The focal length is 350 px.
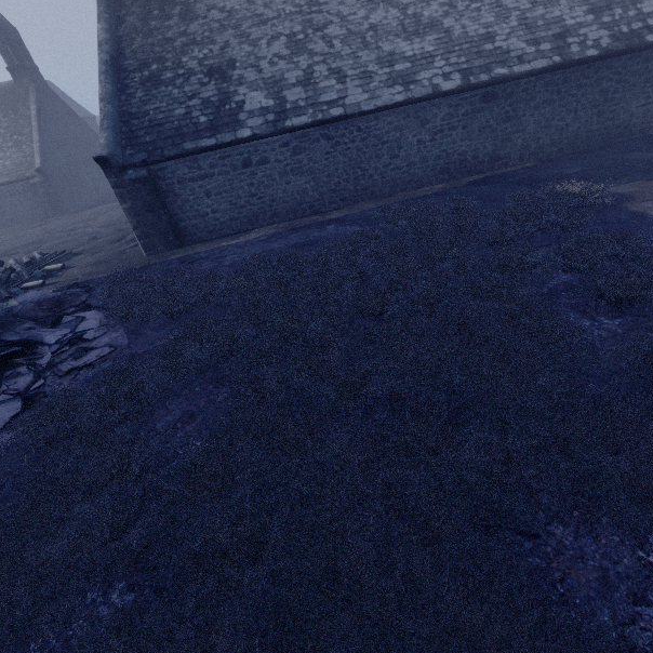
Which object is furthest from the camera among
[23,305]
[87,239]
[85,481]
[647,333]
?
[87,239]

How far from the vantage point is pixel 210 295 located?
7.94m

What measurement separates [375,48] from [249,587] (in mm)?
14592

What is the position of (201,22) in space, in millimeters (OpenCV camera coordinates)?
(-4411, -10759, 12151)

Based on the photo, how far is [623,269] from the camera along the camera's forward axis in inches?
206

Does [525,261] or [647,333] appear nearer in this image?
[647,333]

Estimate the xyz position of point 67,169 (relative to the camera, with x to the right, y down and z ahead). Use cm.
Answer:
(-2035, -1238, 2722)

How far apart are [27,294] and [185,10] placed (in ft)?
36.9

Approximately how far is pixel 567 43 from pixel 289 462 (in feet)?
50.9

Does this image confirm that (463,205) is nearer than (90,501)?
No

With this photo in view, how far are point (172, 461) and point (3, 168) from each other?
105ft

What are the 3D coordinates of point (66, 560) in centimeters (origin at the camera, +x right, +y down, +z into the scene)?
(-246, 221, 331)

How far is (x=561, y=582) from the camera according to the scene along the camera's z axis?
2.64 meters

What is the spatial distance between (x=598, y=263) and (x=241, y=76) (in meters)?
11.9

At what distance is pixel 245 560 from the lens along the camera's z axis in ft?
9.52

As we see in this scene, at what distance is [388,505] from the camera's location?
3.06 meters

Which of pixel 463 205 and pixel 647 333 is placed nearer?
pixel 647 333

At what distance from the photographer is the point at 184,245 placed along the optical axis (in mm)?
12451

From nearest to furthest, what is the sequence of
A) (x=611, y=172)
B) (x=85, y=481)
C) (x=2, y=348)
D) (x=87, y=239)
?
(x=85, y=481) → (x=2, y=348) → (x=611, y=172) → (x=87, y=239)

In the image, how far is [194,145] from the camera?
10925 millimetres

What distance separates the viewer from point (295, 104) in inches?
439

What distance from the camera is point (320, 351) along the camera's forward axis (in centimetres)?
491

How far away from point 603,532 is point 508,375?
1.65 metres
